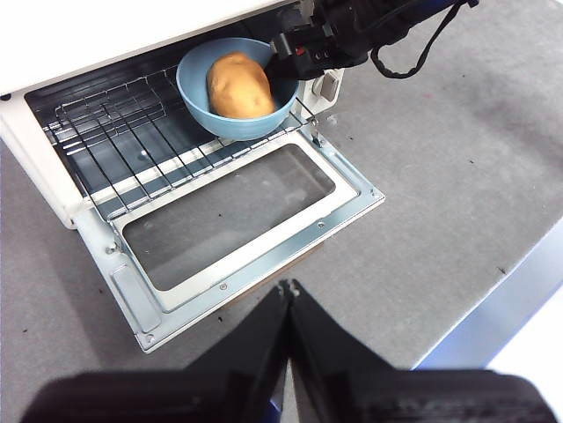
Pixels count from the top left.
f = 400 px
Can I get the width of the potato, in cm? Format: JSON
=> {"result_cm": 6.1}
From the camera, how far is the potato, in cm? Format: JSON
=> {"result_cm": 39.2}
